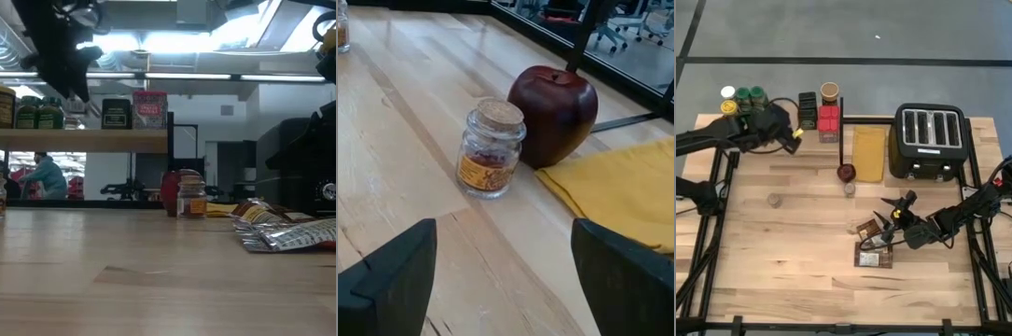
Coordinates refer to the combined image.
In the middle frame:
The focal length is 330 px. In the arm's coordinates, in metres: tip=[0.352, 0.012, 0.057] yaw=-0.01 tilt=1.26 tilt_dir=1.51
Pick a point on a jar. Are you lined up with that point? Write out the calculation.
Jar: at (490, 151)
Going straight down, the gripper lands at: (477, 335)
Offset right in the picture ≈ 0.003 m
Offset up in the picture ≈ 0.097 m
Picture right, in the arm's axes = (cos(yaw), sin(yaw)) = (cos(-0.01), sin(-0.01)) = (1.000, -0.010)
Picture up, in the arm's axes = (-sin(yaw), cos(yaw)) = (0.010, 1.000)
Move = offset right · picture right + offset up · picture up = 0.003 · (1.000, -0.010) + 0.097 · (0.010, 1.000) = (0.004, 0.097) m
New position = tip + move = (0.352, 0.012) + (0.004, 0.097) = (0.356, 0.109) m
Length of the move = √(0.004² + 0.097²) = 0.097 m
Lined up (within 0.02 m)? 0.097 ≥ 0.02, so no
